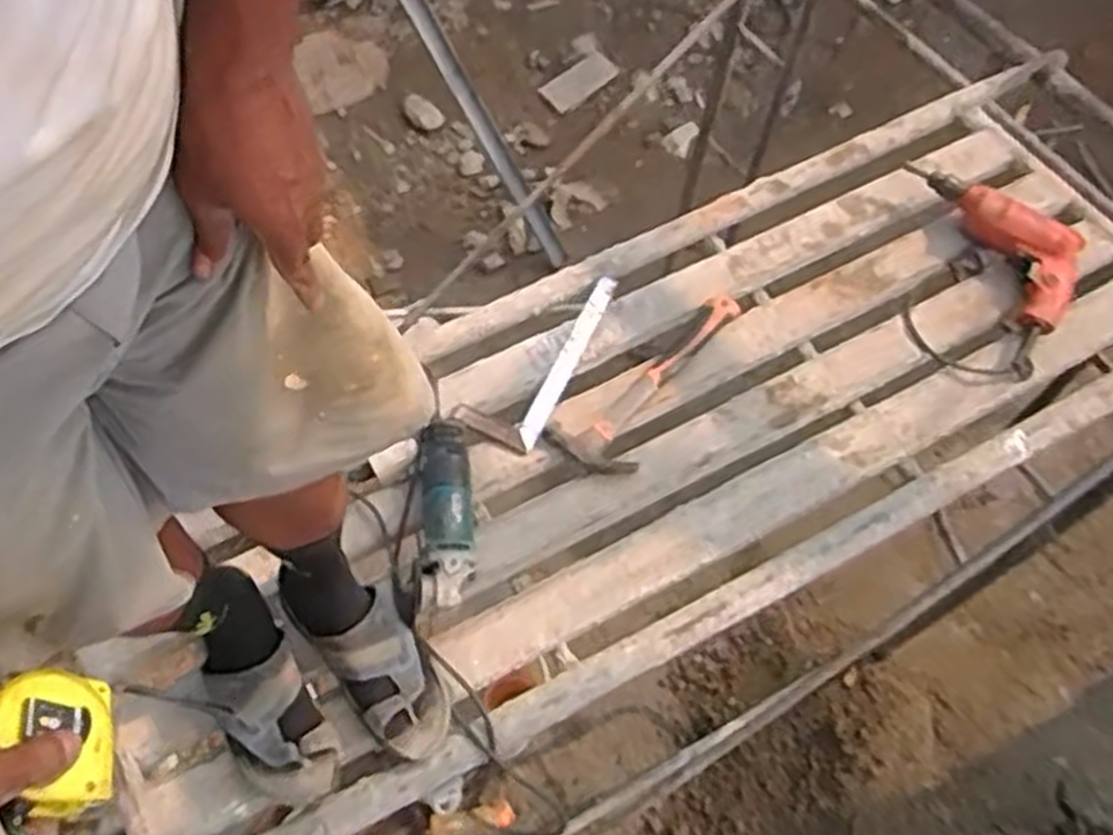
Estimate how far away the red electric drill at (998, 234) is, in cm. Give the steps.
Edge pixels: (917, 165), (1043, 332)
True span ~ 29.6 cm
Span in the image = sqrt((1043 - 917)**2 + (332 - 165)**2) = 209 px
Focal length ~ 950 px
Depth = focal length * true span / span in the image = 950 * 29.6 / 209 = 134.5 cm
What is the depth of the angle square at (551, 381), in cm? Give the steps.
Edge pixels: (451, 422), (612, 277)
True span ~ 29.8 cm
Span in the image = sqrt((612 - 451)**2 + (422 - 277)**2) = 217 px
Depth = focal length * true span / span in the image = 950 * 29.8 / 217 = 130.5 cm
